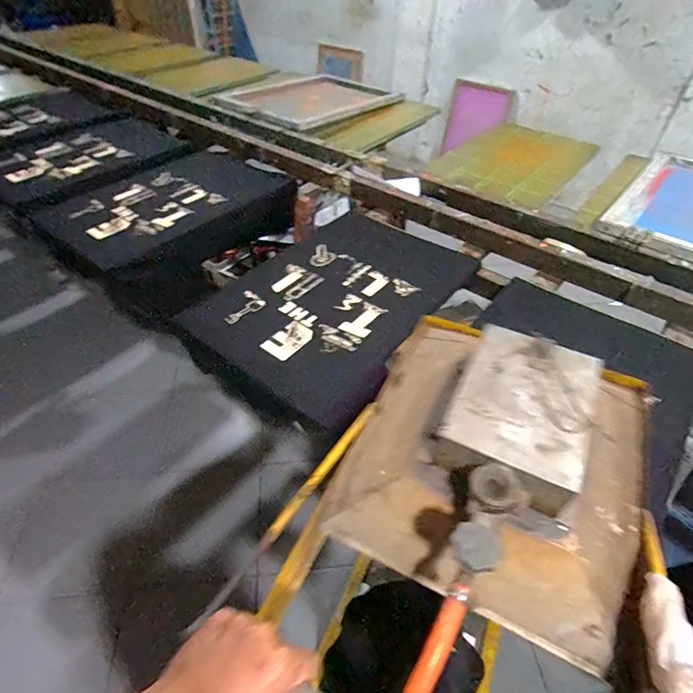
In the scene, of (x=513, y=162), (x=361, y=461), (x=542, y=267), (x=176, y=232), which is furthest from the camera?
(x=513, y=162)

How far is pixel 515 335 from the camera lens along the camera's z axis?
22.96 inches

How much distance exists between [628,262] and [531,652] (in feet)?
3.579

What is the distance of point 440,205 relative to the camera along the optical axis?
1.213 m

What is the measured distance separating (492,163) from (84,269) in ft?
4.226

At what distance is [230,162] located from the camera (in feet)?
5.158

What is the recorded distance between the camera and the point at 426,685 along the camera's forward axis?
357 mm

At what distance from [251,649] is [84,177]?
1.605m

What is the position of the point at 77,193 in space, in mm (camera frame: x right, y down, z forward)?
(-888, -505, 1438)

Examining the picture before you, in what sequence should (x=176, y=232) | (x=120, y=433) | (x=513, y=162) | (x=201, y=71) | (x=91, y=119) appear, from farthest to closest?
(x=201, y=71), (x=91, y=119), (x=513, y=162), (x=176, y=232), (x=120, y=433)

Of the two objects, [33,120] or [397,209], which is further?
[33,120]

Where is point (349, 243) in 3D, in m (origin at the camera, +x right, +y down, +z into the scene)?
(0.007, -0.266, 1.119)

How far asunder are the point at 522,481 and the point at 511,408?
0.092 m

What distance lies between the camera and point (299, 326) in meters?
0.887

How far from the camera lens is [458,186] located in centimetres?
124.5

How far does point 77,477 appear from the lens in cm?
84.2

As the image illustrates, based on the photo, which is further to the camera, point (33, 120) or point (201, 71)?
point (201, 71)

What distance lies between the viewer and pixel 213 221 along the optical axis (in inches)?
51.65

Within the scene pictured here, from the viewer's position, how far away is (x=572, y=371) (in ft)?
1.760

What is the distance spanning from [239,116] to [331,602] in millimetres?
1676

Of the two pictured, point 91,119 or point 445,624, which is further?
point 91,119

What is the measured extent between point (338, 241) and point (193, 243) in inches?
19.46

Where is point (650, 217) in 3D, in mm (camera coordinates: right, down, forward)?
(808, -342, 1155)
